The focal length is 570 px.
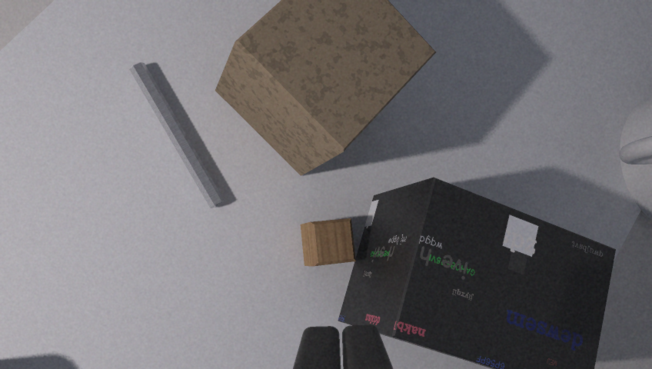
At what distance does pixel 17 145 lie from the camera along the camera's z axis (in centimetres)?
25.0

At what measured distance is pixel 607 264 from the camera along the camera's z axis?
0.837 feet

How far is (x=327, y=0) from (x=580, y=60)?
0.198m

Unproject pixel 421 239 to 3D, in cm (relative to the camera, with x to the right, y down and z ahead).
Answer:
(3.9, 2.2, 22.9)

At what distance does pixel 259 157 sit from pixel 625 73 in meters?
0.244

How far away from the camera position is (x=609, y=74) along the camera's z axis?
35.7cm

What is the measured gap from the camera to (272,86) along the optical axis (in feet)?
0.739

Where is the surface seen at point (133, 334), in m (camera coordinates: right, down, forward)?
(-0.086, 0.067, 0.254)

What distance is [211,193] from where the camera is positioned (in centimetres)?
26.6

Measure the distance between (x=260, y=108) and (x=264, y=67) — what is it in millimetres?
36

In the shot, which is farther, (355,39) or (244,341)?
(244,341)

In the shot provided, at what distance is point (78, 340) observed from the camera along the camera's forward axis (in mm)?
246

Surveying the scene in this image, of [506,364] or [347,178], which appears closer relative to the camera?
[506,364]

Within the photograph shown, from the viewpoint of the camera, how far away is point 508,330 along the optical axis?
0.773ft

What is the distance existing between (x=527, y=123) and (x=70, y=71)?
0.247 meters

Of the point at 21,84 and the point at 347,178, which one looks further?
the point at 347,178

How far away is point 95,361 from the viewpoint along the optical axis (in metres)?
0.247
